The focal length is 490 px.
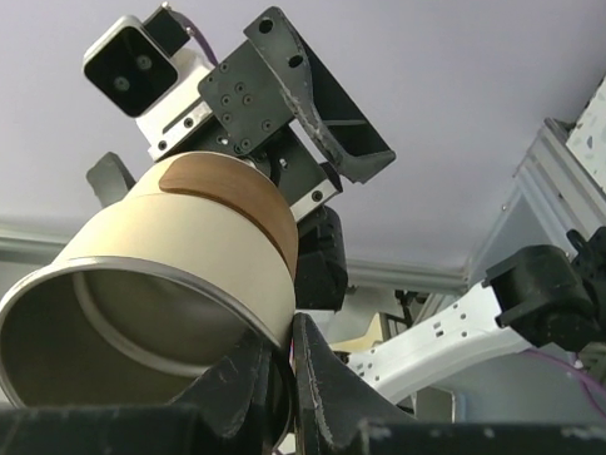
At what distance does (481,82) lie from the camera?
2.104ft

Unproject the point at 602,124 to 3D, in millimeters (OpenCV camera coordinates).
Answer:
(347, -118, 584)

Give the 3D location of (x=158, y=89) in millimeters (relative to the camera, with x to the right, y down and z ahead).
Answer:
(-83, -78, 284)

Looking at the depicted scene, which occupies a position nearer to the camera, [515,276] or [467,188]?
[515,276]

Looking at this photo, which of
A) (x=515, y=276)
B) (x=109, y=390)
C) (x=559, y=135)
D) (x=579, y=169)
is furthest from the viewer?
(x=559, y=135)

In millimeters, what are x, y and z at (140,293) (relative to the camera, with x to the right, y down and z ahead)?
(-55, 22, 164)

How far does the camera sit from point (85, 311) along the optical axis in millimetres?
153

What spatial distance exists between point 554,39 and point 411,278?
0.404m

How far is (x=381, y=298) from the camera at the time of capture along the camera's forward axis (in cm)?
268.1

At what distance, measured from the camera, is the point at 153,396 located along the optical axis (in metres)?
0.157

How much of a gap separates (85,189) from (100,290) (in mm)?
628

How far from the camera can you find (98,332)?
0.514ft

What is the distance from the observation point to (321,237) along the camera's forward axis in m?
0.369

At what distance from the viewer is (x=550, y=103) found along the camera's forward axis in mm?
664

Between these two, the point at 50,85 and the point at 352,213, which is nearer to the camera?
the point at 50,85

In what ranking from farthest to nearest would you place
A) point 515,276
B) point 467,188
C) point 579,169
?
point 467,188 > point 579,169 > point 515,276

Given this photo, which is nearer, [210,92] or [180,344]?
[180,344]

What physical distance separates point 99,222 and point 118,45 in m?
0.173

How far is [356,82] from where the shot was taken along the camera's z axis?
63.5cm

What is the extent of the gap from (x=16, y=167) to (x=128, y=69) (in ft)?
1.726

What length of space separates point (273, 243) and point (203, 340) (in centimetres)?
4.9

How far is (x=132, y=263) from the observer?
106 mm

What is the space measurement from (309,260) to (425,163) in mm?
410
